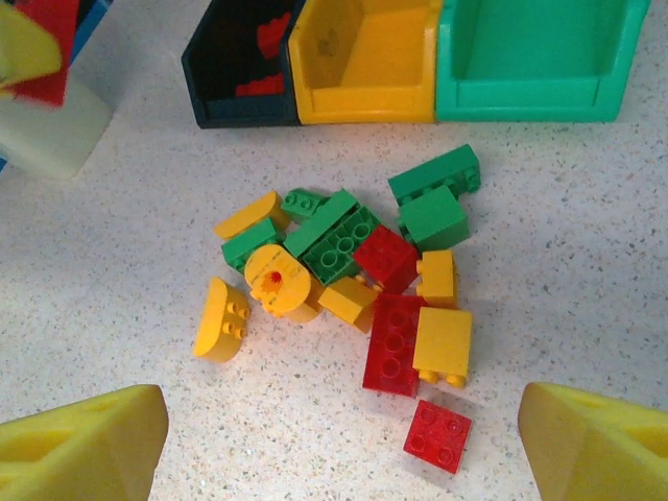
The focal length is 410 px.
Question: Toward the red lego at (436, 437) in the image: is the yellow brick at (444, 329) moved up or down?
Options: up | down
Answer: down

Question: If the gripper picked up the red lego at (436, 437), would it bring it closer to the camera or farther from the camera to place it at the yellow bin at (362, 54)?
Options: closer | farther
Answer: farther

Question: Picture the gripper moving 300 mm forward the way it points: would its fingertips end up short of the yellow brick at (444, 329)?
Options: No | Yes
Answer: No

Question: In the photo, does the yellow bin at (362, 54) sit to the right or to the left of the fingertips?
Options: left | right
Answer: right

Question: Please state whether the yellow bin at (362, 54) is down or up from the red lego at (436, 437) in the image frame.
Options: down | up
Answer: up

Question: If the yellow brick at (444, 329) stays put, must the gripper move to the right to align with it?
Options: Yes | No
Answer: Yes

Question: Could you check whether the red lego at (436, 437) is right or left of the gripper in this image?
Options: right | left
Answer: right

